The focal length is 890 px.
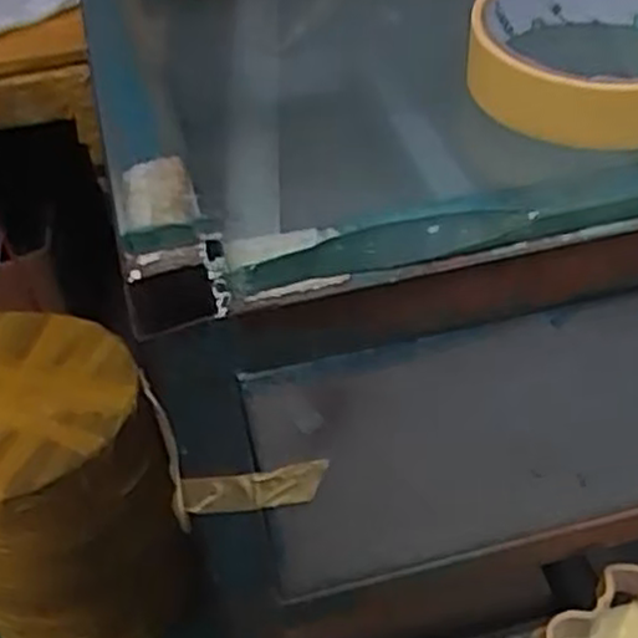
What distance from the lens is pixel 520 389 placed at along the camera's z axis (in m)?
0.303

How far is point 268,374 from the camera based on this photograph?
10.35 inches

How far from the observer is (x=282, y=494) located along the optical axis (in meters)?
0.301

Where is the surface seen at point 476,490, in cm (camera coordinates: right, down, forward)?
(6.1, 6.7, 33.6)

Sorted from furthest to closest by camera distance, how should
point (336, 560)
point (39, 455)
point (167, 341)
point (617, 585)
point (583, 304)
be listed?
point (39, 455), point (617, 585), point (336, 560), point (583, 304), point (167, 341)

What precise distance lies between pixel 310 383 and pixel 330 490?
0.057m

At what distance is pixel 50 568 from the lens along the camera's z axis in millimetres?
783

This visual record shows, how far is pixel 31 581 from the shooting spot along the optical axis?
786 mm

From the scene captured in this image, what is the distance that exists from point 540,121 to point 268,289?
0.107 meters

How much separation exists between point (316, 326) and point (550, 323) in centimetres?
7.9

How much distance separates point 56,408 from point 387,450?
0.517 metres

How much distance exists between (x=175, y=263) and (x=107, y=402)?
0.535 meters

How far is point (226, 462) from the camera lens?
28.3cm

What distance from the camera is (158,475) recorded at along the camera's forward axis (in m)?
0.792

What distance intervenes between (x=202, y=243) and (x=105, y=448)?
50.0 cm

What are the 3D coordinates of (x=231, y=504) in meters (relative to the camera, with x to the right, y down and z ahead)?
(-0.029, 0.063, 0.297)

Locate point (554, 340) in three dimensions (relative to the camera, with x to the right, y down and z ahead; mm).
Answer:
(77, 7, 288)

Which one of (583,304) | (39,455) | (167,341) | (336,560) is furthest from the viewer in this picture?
(39,455)

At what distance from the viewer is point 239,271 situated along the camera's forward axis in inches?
9.65

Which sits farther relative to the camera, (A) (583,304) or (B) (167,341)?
(A) (583,304)

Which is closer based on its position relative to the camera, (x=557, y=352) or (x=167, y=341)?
(x=167, y=341)

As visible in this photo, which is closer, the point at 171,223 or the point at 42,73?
the point at 171,223

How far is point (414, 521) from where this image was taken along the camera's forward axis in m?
0.336
